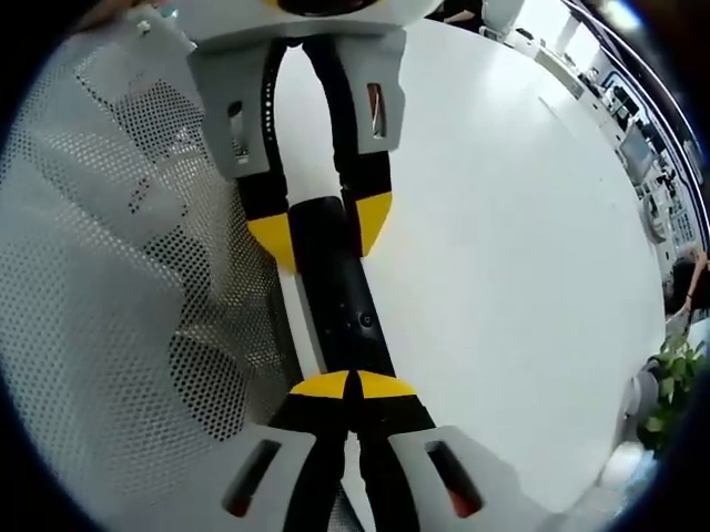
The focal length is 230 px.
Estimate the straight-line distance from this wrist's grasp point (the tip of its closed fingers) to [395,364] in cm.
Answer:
2.2

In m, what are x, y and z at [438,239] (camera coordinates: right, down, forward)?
(0.065, -0.019, 0.165)

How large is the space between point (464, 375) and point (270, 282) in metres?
0.152

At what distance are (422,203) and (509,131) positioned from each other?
20.9 centimetres

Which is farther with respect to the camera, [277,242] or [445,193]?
[445,193]

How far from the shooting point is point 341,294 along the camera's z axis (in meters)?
0.134

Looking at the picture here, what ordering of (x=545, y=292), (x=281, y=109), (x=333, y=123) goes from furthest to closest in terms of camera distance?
(x=281, y=109) → (x=545, y=292) → (x=333, y=123)

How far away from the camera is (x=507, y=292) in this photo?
158mm

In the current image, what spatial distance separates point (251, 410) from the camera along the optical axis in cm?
12.9

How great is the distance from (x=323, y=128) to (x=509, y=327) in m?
0.235

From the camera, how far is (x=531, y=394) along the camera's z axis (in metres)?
0.134

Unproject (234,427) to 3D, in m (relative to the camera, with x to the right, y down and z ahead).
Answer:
(-0.080, 0.112, 0.118)

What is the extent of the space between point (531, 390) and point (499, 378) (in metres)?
0.047

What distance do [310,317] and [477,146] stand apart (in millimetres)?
233

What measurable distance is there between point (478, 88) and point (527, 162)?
162 millimetres

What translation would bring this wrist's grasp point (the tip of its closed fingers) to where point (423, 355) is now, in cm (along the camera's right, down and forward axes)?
(3.6, 0.4, 1.4)

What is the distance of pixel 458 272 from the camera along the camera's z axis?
15.9 cm

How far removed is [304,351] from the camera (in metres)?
0.136

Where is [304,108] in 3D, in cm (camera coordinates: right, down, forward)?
(-4.8, -16.1, 19.7)

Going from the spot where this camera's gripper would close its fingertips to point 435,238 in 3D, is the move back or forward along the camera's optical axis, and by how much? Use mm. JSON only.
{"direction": "forward", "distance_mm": 37}

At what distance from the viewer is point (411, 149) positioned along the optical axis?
18.9 cm

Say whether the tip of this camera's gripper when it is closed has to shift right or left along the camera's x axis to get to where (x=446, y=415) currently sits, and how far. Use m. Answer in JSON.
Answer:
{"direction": "right", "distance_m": 0.055}

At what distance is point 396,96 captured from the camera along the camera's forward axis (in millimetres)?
86

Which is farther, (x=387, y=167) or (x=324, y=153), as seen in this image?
(x=324, y=153)

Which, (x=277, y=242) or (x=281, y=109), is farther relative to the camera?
(x=281, y=109)

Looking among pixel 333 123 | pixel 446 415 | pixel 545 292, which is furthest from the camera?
pixel 545 292

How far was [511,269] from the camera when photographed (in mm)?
163
